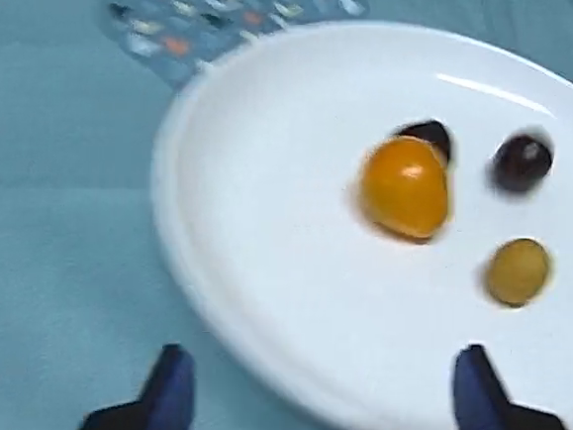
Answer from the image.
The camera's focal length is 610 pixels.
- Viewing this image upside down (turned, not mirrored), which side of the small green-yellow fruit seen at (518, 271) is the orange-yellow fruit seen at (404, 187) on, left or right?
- Right.
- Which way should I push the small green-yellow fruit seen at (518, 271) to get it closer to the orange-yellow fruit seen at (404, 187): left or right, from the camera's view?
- Left.
